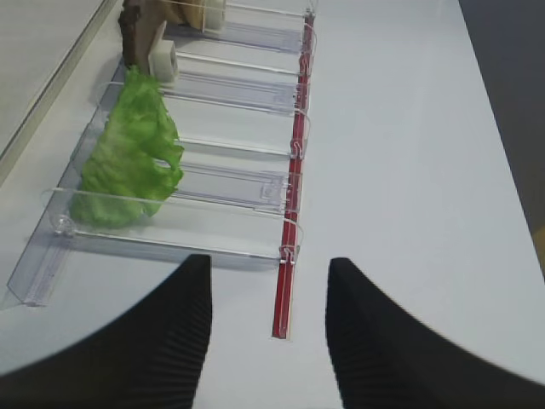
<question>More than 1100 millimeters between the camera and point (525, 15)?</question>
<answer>No.</answer>
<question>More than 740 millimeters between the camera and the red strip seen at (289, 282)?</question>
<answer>No.</answer>
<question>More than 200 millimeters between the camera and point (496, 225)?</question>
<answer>Yes.</answer>
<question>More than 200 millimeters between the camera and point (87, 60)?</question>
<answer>Yes.</answer>
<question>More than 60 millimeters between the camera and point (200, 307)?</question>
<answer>Yes.</answer>
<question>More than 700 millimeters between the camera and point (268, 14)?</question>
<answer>No.</answer>
